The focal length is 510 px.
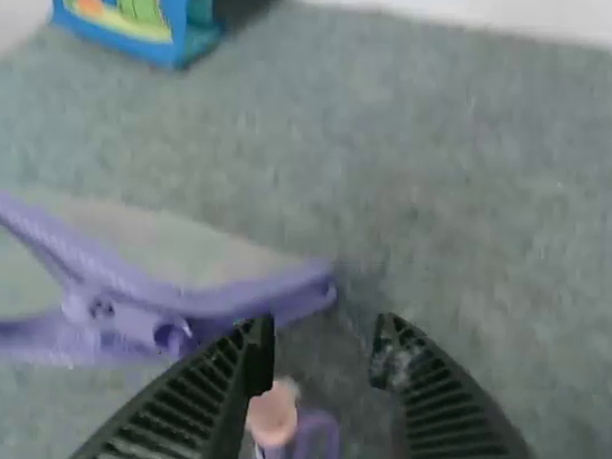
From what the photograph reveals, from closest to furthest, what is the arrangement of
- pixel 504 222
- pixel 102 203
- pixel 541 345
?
pixel 541 345 → pixel 504 222 → pixel 102 203

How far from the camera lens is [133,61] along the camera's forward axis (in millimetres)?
513

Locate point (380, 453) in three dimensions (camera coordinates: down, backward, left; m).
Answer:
(0.109, -0.247, -0.036)

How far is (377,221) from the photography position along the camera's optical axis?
0.334m

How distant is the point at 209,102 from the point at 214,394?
38.2cm

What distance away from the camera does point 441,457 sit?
83 mm

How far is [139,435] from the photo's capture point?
0.085 metres

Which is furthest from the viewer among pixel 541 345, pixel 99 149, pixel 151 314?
pixel 99 149

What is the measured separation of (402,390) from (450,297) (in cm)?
20.2

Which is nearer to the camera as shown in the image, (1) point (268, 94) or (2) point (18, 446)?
(2) point (18, 446)

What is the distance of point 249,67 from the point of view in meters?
0.471

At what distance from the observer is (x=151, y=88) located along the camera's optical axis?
0.476 m

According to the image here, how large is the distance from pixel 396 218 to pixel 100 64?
1.189ft

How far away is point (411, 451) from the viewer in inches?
3.29

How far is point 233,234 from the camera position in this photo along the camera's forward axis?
0.349 m

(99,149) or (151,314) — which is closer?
(151,314)

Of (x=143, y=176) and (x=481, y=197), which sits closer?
(x=481, y=197)

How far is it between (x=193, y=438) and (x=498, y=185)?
294mm

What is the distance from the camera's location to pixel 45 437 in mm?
285

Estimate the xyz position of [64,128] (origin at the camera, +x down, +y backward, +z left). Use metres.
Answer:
(-0.091, -0.463, 0.217)

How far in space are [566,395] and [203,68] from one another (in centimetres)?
40.1

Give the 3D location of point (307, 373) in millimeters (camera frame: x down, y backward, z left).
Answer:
(79, -278, -1)
